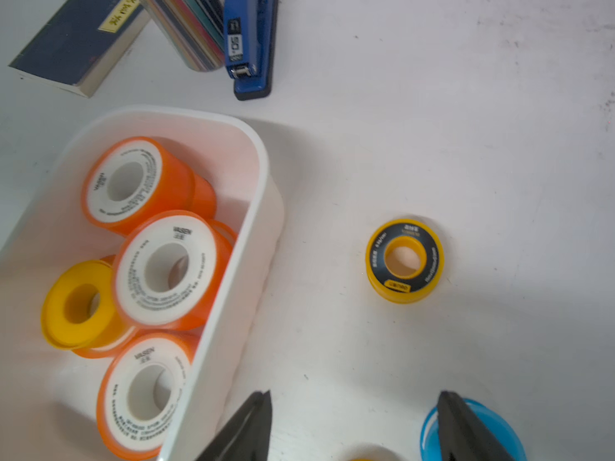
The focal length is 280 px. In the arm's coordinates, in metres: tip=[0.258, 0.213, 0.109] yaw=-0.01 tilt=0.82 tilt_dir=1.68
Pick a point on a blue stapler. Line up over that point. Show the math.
Blue stapler: pixel (244, 38)
Where the gripper would land: (369, 382)
Error right in the picture ≈ -0.107 m
Error up in the picture ≈ 0.269 m
Picture right, in the arm's axes = (cos(yaw), sin(yaw)) = (cos(-0.01), sin(-0.01)) = (1.000, -0.010)
Picture up, in the arm's axes = (-sin(yaw), cos(yaw)) = (0.010, 1.000)
Move = error right * picture right + error up * picture up = -0.107 * (1.000, -0.010) + 0.269 * (0.010, 1.000) = (-0.104, 0.270) m
Target = tip + move = (0.258, 0.213) + (-0.104, 0.270) = (0.154, 0.483) m
Length of the move = sqrt((-0.104)^2 + 0.270^2) = 0.289 m
Lined up before the move (within 0.02 m)? 0.289 >= 0.02, so no
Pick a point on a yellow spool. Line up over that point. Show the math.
Yellow spool: pixel (75, 326)
Where the gripper would land: (369, 382)
Error right in the picture ≈ -0.190 m
Error up in the picture ≈ 0.030 m
Picture right, in the arm's axes = (cos(yaw), sin(yaw)) = (cos(-0.01), sin(-0.01)) = (1.000, -0.010)
Picture up, in the arm's axes = (-sin(yaw), cos(yaw)) = (0.010, 1.000)
Move = error right * picture right + error up * picture up = -0.190 * (1.000, -0.010) + 0.030 * (0.010, 1.000) = (-0.190, 0.032) m
Target = tip + move = (0.258, 0.213) + (-0.190, 0.032) = (0.068, 0.245) m
Length of the move = sqrt((-0.190)^2 + 0.032^2) = 0.193 m
Lined up before the move (within 0.02 m)? 0.193 >= 0.02, so no
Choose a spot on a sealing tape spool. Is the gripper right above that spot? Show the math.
Sealing tape spool: pixel (139, 182)
Where the gripper would land: (369, 382)
Error right in the picture ≈ -0.168 m
Error up in the picture ≈ 0.128 m
Picture right, in the arm's axes = (cos(yaw), sin(yaw)) = (cos(-0.01), sin(-0.01)) = (1.000, -0.010)
Picture up, in the arm's axes = (-sin(yaw), cos(yaw)) = (0.010, 1.000)
Move = error right * picture right + error up * picture up = -0.168 * (1.000, -0.010) + 0.128 * (0.010, 1.000) = (-0.167, 0.130) m
Target = tip + move = (0.258, 0.213) + (-0.167, 0.130) = (0.091, 0.343) m
Length of the move = sqrt((-0.167)^2 + 0.130^2) = 0.212 m
Lined up (within 0.02 m)? 0.212 >= 0.02, so no
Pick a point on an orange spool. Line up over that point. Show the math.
Orange spool: pixel (172, 259)
Where the gripper would land: (369, 382)
Error right in the picture ≈ -0.126 m
Error up in the picture ≈ 0.071 m
Picture right, in the arm's axes = (cos(yaw), sin(yaw)) = (cos(-0.01), sin(-0.01)) = (1.000, -0.010)
Picture up, in the arm's axes = (-sin(yaw), cos(yaw)) = (0.010, 1.000)
Move = error right * picture right + error up * picture up = -0.126 * (1.000, -0.010) + 0.071 * (0.010, 1.000) = (-0.125, 0.072) m
Target = tip + move = (0.258, 0.213) + (-0.125, 0.072) = (0.133, 0.285) m
Length of the move = sqrt((-0.125)^2 + 0.072^2) = 0.144 m
Lined up before the move (within 0.02 m)? 0.144 >= 0.02, so no
